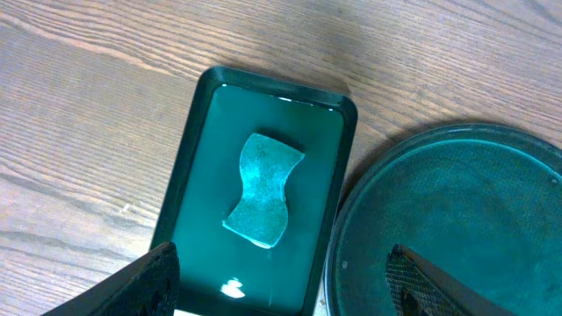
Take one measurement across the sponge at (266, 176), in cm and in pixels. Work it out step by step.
Physical size ≈ 11.5 cm
Edges: (250, 241), (276, 141)
Size in pixels = √((276 - 250)² + (241 - 141)²) = 103 px
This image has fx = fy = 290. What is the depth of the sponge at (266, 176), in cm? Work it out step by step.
Distance from the camera = focal length · physical size / size in pixels = 290 · 11.5 / 103 = 32.4 cm
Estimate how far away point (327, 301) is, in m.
0.330
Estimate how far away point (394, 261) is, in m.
0.092
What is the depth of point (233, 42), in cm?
37.9
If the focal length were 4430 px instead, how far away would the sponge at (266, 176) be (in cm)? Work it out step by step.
Distance from the camera = focal length · physical size / size in pixels = 4430 · 11.5 / 103 = 494.6 cm
